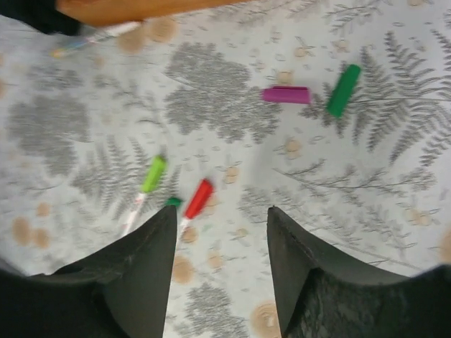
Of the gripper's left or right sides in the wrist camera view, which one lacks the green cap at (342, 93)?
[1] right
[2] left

[2]

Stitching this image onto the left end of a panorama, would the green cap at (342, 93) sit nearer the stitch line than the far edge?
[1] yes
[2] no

[1]

